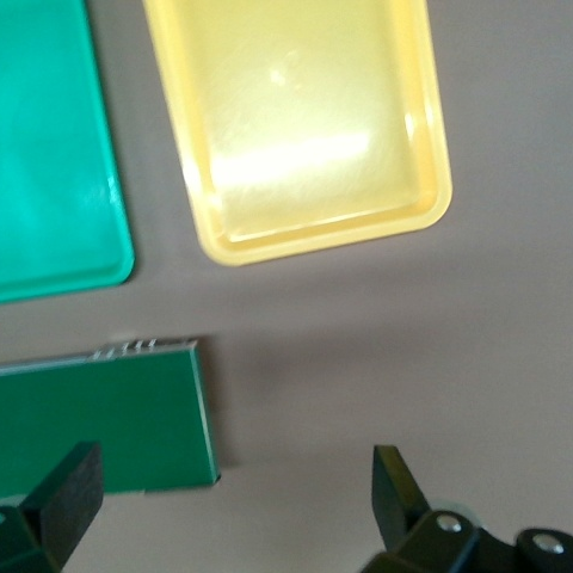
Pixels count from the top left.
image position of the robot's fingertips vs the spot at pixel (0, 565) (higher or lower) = higher
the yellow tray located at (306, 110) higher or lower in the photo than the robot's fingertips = higher
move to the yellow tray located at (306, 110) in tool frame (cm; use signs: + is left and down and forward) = -4.9, -20.9, +34.9
